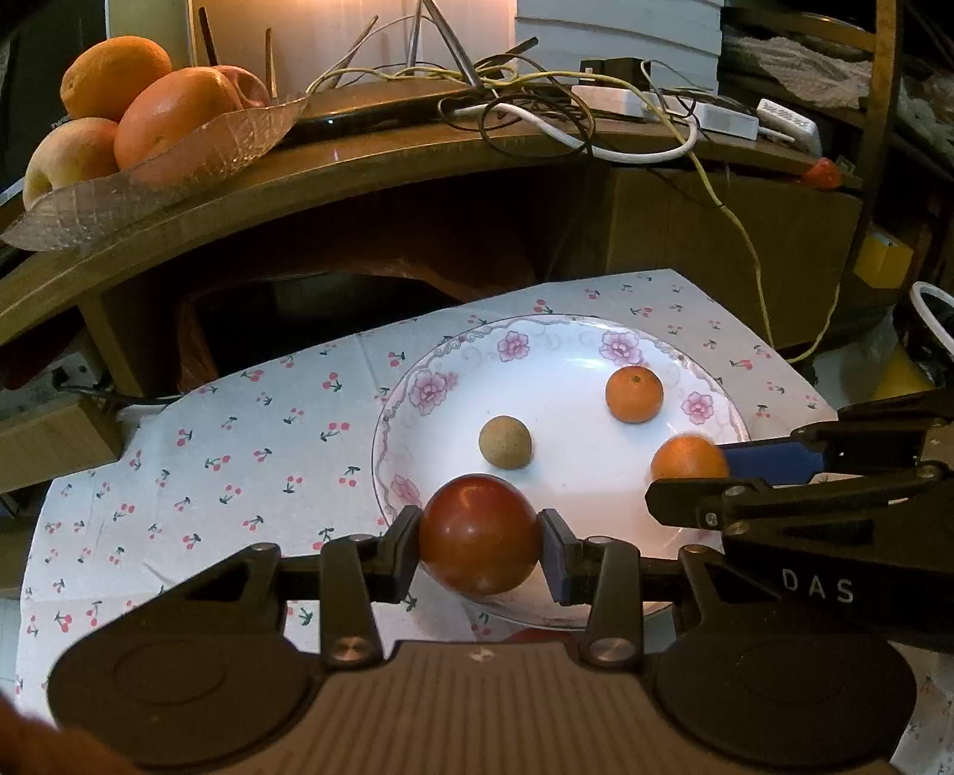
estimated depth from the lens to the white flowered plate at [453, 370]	9.7 in
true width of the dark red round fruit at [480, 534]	1.5 in
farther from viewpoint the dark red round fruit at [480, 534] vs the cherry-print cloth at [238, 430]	The cherry-print cloth
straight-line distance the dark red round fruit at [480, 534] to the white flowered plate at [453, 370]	5.3 in
